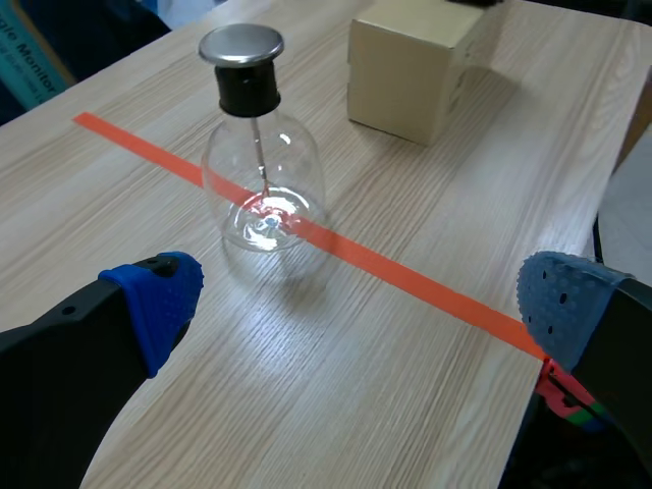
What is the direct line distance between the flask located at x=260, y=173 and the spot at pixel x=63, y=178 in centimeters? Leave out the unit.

24.9

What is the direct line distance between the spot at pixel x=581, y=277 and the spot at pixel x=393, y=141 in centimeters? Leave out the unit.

34.5

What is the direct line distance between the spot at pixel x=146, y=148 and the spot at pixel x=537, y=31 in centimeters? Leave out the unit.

51.8

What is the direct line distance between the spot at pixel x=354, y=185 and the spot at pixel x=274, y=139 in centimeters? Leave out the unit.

12.1

